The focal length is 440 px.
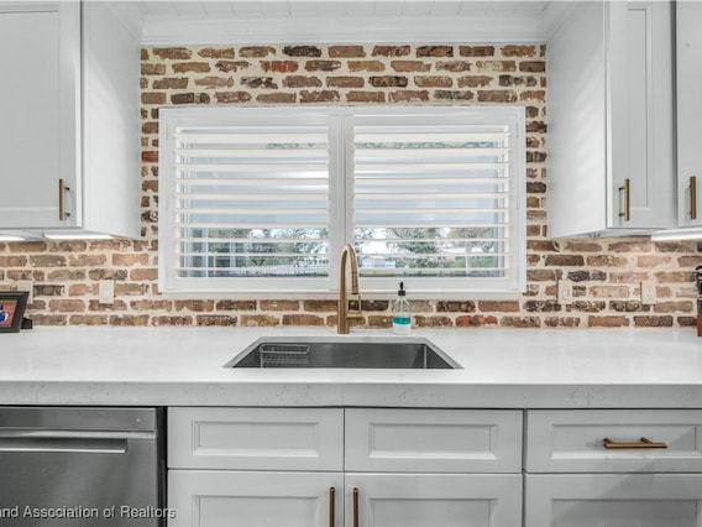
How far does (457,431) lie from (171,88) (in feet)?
6.39

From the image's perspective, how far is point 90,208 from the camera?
171cm

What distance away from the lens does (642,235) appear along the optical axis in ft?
6.72

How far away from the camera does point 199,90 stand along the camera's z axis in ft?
6.92

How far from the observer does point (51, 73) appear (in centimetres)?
166

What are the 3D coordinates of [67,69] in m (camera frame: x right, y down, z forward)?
(-1.07, -0.73, 1.65)

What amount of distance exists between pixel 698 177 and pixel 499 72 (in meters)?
0.95

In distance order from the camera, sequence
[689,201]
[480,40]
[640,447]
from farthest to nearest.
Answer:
[480,40] > [689,201] > [640,447]

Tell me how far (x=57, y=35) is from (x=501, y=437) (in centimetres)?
206

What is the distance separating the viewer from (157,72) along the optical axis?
2105 millimetres

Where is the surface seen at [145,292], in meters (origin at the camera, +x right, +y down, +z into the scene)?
(-0.99, 0.14, 2.11)

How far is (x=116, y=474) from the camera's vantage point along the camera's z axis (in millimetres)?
1189

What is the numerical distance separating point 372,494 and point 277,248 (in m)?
1.25

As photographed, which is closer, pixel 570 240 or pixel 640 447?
pixel 640 447

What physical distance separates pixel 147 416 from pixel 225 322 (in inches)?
37.0

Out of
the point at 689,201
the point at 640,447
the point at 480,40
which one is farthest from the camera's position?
the point at 480,40

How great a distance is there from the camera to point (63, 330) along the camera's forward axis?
2.01 m

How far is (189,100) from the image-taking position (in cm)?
210

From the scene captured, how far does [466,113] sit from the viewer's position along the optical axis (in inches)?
82.9

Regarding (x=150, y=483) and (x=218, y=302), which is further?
(x=218, y=302)

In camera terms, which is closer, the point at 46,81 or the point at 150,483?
the point at 150,483

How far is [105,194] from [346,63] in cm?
123

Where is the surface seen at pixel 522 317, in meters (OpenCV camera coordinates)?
(0.81, 0.25, 2.10)
